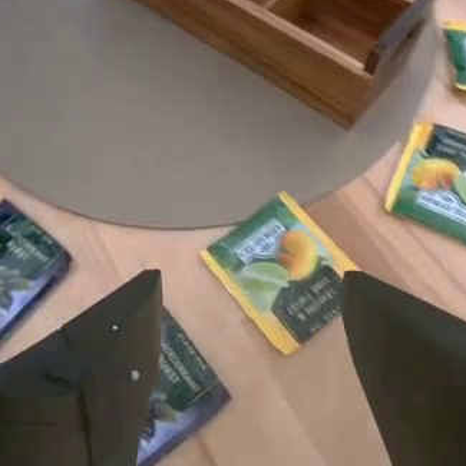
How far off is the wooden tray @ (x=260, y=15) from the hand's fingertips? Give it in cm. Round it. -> 23
